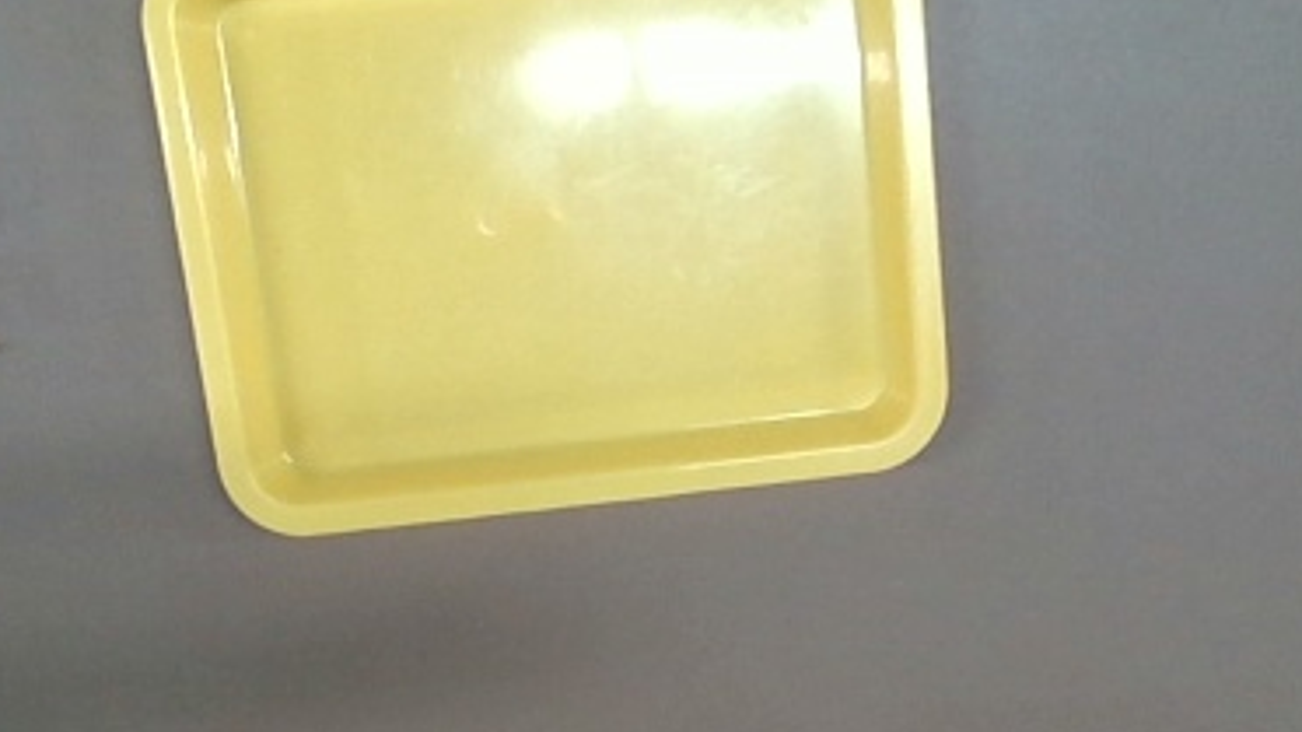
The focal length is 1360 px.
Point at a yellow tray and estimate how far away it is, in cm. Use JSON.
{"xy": [554, 197], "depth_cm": 61.9}
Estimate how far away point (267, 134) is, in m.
0.612
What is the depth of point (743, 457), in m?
0.626
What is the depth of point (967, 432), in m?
0.640
